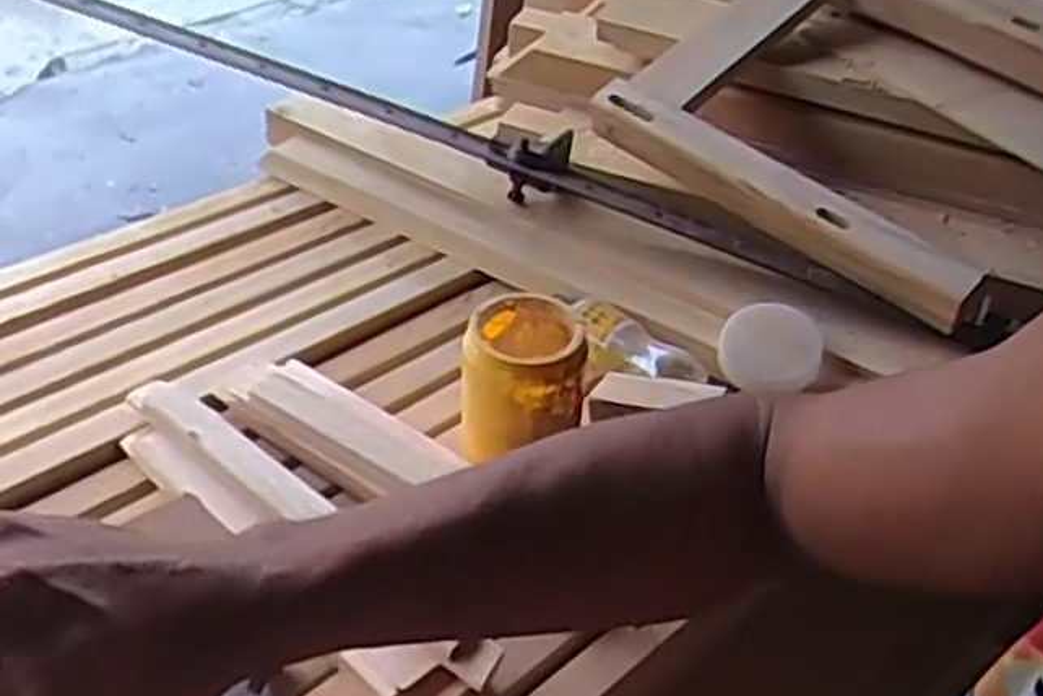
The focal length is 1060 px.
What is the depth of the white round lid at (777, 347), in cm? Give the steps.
Edge pixels: (717, 345), (825, 346)
Actual span ≈ 9.6 cm
Span in the image = √((825 − 717)² + (346 − 345)²) = 108 px
Distance = focal length × actual span ÷ span in the image = 1060 × 9.6 ÷ 108 = 94.2 cm
